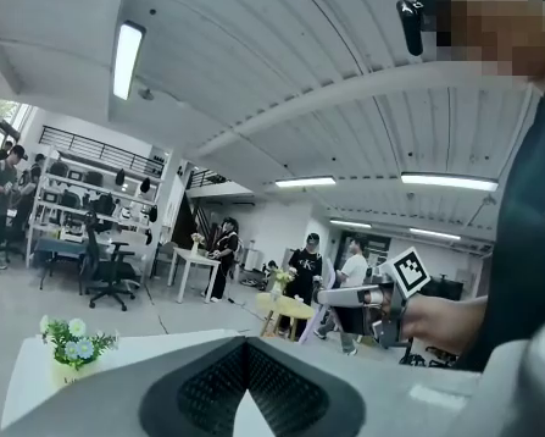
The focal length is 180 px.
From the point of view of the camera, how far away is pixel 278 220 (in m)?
5.065

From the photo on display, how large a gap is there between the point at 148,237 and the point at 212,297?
1510mm

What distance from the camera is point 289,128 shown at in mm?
2553

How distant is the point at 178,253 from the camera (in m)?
2.727

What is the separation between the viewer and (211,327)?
78.40 inches

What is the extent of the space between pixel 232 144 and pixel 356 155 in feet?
6.831

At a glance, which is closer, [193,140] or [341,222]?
[193,140]

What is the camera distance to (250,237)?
5212mm

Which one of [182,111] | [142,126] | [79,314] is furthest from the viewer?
[142,126]

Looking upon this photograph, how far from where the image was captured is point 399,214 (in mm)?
4341

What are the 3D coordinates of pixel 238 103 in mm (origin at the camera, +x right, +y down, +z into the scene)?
(-393, -1495, 2206)

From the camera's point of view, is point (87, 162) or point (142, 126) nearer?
point (87, 162)

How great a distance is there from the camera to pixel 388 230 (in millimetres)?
4853

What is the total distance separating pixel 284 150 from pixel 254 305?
2.920m

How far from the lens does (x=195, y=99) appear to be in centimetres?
219.1

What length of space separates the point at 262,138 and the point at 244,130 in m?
0.489

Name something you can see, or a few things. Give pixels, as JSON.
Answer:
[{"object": "flower pot", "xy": [76, 348]}]

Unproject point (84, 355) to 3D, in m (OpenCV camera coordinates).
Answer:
(-0.319, 0.229, 0.163)
